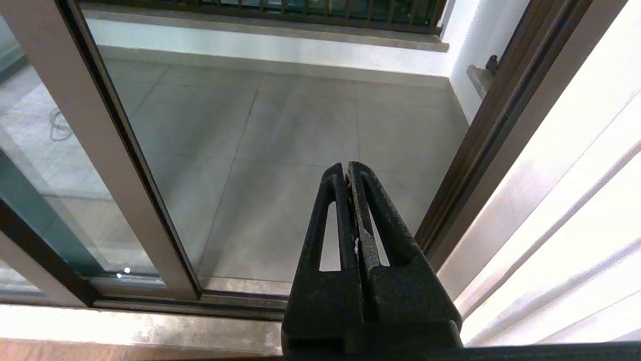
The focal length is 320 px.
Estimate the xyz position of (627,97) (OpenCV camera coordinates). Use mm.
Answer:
(319, -86, 331)

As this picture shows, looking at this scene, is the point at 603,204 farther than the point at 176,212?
No

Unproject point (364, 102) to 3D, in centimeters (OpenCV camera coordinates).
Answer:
(25.2, -45.2, 186.0)

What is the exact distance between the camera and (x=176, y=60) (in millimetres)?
2004

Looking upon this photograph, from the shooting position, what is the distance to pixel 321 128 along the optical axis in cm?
168.5

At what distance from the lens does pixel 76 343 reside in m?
0.980

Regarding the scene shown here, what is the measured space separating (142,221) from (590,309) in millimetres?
871

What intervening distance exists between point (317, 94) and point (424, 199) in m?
0.887

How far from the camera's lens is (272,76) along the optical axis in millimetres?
1959

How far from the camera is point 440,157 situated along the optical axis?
1.593m

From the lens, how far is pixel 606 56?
1.160 ft

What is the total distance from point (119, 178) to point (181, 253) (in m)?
0.322

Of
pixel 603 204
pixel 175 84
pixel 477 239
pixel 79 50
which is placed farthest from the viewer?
pixel 175 84

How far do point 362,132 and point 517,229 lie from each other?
1.244 m

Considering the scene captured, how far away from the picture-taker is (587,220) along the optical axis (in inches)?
16.00

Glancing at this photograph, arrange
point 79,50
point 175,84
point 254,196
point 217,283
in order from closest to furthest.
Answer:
point 79,50
point 217,283
point 254,196
point 175,84

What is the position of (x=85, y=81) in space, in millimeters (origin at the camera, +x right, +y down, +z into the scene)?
(-355, -149, 485)

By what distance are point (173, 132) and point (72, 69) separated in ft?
3.916

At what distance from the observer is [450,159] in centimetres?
158.4

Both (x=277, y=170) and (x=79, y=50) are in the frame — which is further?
(x=277, y=170)

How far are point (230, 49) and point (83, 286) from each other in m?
1.540

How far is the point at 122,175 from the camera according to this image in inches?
25.49

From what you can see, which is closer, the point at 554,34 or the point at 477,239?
the point at 554,34
